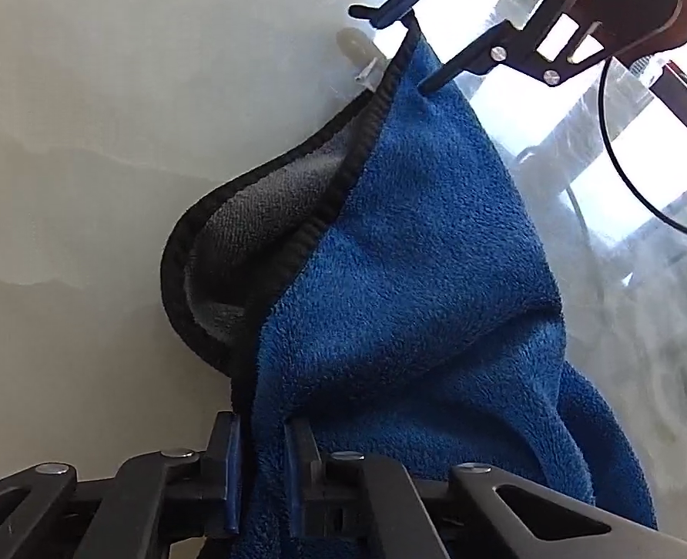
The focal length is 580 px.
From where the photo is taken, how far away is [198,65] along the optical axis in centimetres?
26.4

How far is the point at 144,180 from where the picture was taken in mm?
221

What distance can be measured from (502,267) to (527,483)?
0.396 feet

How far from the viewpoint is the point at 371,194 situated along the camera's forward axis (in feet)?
0.702

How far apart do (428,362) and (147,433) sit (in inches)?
3.63

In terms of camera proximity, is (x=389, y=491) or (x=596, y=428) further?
(x=596, y=428)

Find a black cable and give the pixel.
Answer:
(674, 223)

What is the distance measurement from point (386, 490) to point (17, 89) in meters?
0.235

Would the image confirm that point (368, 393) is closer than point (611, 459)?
Yes

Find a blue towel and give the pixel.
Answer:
(419,273)

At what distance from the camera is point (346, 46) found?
0.313 meters

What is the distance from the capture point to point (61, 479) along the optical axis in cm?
8.2

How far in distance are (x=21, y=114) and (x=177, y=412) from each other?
0.482ft

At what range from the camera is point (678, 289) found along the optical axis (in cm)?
32.8

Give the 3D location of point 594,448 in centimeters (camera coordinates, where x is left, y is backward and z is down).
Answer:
(-10.9, -22.2, 7.0)

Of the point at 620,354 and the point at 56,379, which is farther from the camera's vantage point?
the point at 620,354

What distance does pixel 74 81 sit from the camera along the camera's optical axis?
0.763ft

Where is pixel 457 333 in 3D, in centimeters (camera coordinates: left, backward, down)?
(-3.6, -18.0, 1.7)

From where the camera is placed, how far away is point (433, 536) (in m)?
0.074
